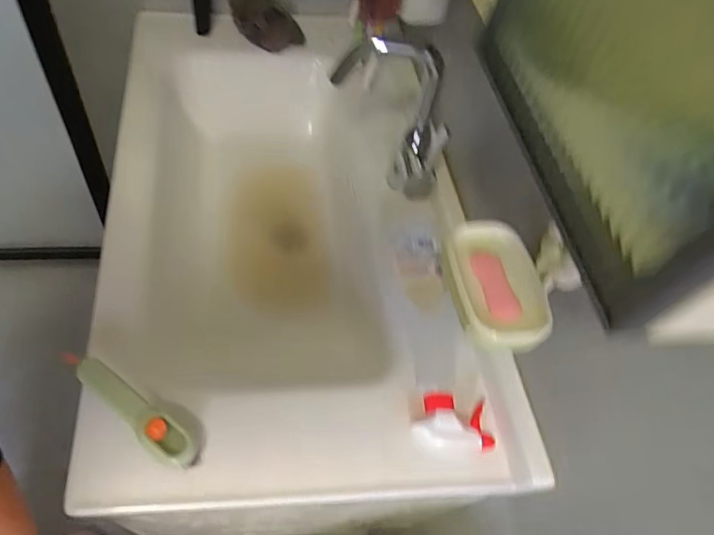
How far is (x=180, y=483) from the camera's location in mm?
490

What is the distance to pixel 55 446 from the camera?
4.240ft

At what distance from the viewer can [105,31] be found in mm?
933

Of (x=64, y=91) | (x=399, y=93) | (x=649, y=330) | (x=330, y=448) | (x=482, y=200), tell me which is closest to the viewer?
(x=649, y=330)

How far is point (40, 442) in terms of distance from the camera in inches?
50.46

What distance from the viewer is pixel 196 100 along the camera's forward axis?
0.977m

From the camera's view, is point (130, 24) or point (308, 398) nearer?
point (308, 398)

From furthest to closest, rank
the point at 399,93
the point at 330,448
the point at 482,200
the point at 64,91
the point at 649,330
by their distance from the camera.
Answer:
the point at 64,91, the point at 399,93, the point at 482,200, the point at 330,448, the point at 649,330

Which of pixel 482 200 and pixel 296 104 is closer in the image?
pixel 482 200

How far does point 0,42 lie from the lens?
37.78 inches

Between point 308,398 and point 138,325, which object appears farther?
point 138,325

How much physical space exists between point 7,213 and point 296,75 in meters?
1.073

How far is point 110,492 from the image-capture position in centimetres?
46.7

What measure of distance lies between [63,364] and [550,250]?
141.6cm

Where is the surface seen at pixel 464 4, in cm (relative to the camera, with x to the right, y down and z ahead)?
(14.4, -36.4, 72.6)

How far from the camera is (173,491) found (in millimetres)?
482

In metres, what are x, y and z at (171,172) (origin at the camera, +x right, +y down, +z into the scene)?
(-0.416, -0.213, 1.050)

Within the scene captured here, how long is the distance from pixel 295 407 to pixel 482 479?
0.703 feet

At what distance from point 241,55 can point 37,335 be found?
1.063 meters

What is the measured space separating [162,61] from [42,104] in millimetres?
373

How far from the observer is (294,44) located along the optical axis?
3.058 feet

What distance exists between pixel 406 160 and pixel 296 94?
0.312 meters

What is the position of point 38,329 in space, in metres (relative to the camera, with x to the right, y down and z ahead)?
(-0.984, 0.190, 1.369)
